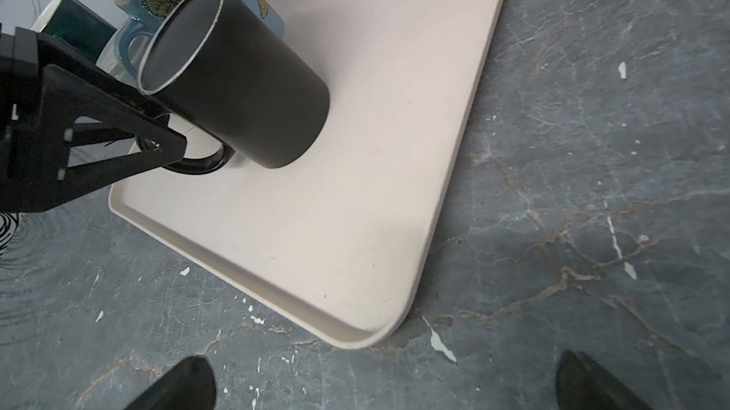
To protect a centred gripper from the black mug at pixel column 221, row 71, on which side should a bumper pad go, right or left?
[a] right [b] left
-> b
Turning the camera which way, right or left, would succeed in moving the black mug at pixel column 221, row 71 toward the centre of the frame?
[a] left [b] right
-> a
